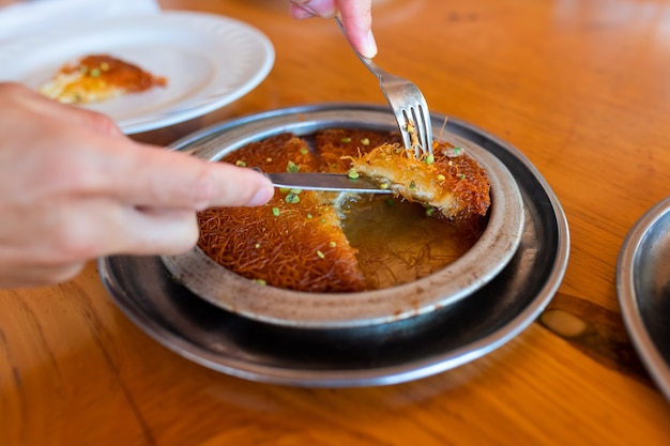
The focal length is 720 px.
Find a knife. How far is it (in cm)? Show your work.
Location: (325, 182)
Edge pixels: (255, 169), (392, 190)
Span in pixels = sqrt((392 - 255)^2 + (190 - 169)^2) = 139 px
Physical span ≈ 7.1 cm
Distance from the camera = focal length * physical span / span in pixels = 720 * 7.1 / 139 = 36.8 cm
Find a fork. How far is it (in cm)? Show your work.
Location: (404, 106)
Edge pixels: (338, 14), (431, 154)
Span in pixels = sqrt((431 - 338)^2 + (154 - 14)^2) = 168 px
Physical span ≈ 9.1 cm
Distance from the camera = focal length * physical span / span in pixels = 720 * 9.1 / 168 = 39.0 cm
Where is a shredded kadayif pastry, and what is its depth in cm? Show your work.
Location: (316, 217)
Edge pixels: (198, 245), (476, 164)
Span in pixels = sqrt((476 - 198)^2 + (245 - 164)^2) = 290 px
Physical span ≈ 14.8 cm
Distance from the camera = focal length * physical span / span in pixels = 720 * 14.8 / 290 = 36.7 cm
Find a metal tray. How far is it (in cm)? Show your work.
Location: (368, 341)
Edge pixels: (140, 325), (564, 264)
Span in pixels = sqrt((564 - 140)^2 + (325 - 264)^2) = 428 px
Physical span ≈ 18.7 cm
Distance from the camera = focal length * physical span / span in pixels = 720 * 18.7 / 428 = 31.5 cm
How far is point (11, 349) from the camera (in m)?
0.32
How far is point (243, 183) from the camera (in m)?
0.29
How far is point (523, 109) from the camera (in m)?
0.49
